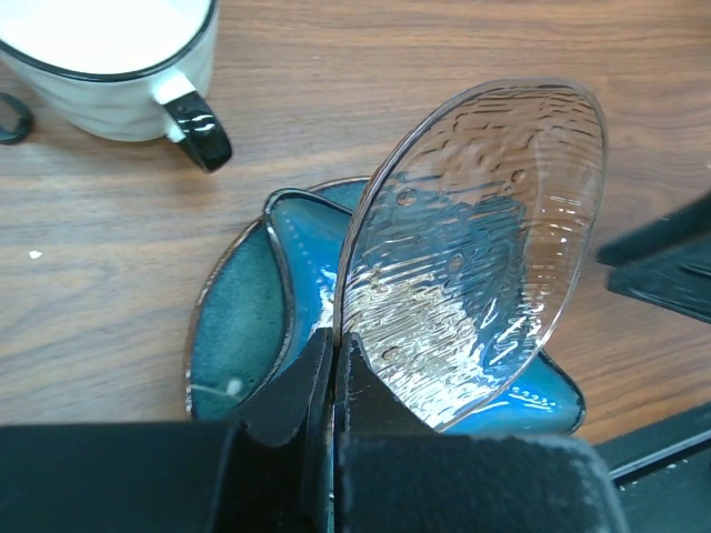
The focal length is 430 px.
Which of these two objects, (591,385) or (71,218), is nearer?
(71,218)

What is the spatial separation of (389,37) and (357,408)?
0.267m

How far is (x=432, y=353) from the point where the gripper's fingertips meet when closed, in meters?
0.048

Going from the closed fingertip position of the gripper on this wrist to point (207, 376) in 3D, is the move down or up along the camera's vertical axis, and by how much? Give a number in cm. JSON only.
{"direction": "down", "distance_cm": 2.8}

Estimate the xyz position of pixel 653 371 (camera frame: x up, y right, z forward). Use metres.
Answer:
(-0.084, 0.240, 0.354)

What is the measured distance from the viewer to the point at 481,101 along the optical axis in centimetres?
12.9

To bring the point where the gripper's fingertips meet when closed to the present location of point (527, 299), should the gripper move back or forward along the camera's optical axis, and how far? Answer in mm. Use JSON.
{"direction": "forward", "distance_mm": 46}

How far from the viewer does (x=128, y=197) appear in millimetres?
227

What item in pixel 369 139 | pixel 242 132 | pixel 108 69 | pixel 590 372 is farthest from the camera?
pixel 590 372

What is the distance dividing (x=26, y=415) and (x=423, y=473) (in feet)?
0.823

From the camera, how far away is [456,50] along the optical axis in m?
0.297

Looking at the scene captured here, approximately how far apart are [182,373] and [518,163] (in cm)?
19.5

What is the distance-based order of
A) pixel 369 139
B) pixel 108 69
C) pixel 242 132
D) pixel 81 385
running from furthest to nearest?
pixel 369 139 → pixel 242 132 → pixel 81 385 → pixel 108 69

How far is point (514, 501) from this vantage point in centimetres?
3.0

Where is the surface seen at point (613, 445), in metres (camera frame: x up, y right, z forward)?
(-0.138, 0.197, 0.337)

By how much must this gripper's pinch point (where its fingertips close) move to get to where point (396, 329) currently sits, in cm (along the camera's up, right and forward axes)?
(0.2, 2.1, 1.3)

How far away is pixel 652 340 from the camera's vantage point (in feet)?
1.161

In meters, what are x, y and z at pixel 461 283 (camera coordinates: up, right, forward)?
(-0.005, 0.040, 0.174)

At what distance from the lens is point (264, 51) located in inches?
9.95

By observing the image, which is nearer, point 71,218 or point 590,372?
point 71,218

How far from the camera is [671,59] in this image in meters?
0.370

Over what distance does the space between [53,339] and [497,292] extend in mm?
215

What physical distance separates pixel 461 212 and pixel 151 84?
125 millimetres

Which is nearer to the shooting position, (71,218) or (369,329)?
(369,329)

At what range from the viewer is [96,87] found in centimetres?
15.2

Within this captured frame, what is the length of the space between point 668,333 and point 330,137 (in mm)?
323

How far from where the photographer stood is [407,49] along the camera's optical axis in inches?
11.19
